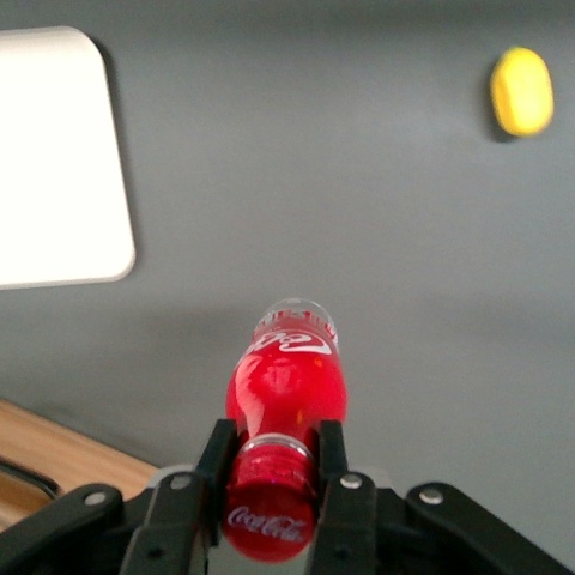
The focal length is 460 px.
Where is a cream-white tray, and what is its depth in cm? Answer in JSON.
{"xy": [13, 156], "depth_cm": 51.4}
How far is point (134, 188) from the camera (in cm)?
52.5
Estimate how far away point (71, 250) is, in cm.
53.9
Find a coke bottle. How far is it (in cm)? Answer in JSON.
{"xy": [285, 385], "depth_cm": 16.4}
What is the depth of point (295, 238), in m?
0.54
